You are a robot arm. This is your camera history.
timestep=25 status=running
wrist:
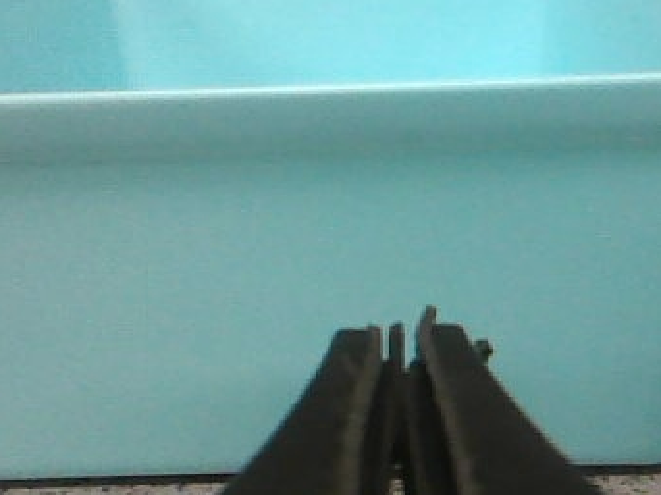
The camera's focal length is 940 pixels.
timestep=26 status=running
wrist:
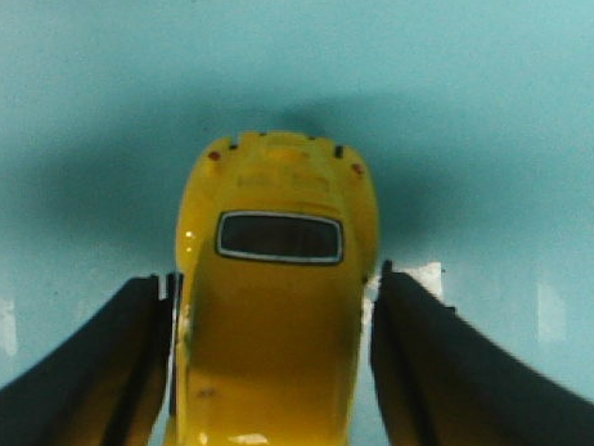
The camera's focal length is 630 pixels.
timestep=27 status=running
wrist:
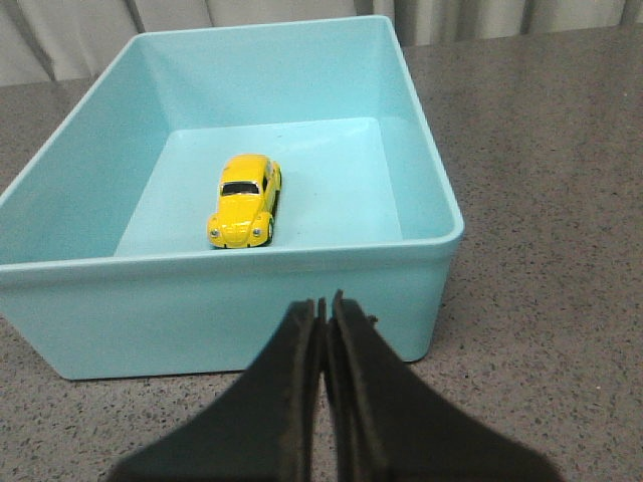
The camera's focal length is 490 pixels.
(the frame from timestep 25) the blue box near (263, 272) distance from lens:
20 cm
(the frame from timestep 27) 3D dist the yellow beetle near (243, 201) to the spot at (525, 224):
21 cm
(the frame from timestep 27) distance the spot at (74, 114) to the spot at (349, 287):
24 cm
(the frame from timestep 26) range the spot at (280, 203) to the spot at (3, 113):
9 cm
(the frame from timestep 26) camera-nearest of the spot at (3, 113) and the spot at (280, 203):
The spot at (280, 203)
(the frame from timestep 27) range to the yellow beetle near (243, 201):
37 cm
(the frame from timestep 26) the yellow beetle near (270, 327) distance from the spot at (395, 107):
9 cm
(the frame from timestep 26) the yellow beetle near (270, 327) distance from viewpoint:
12 cm
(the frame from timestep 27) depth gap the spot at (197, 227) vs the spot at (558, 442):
15 cm
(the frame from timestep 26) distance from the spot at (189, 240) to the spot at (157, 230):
4 cm
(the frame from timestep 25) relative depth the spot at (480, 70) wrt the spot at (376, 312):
28 cm
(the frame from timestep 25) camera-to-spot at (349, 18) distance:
48 cm
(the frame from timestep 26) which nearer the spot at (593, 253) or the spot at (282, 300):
The spot at (282, 300)
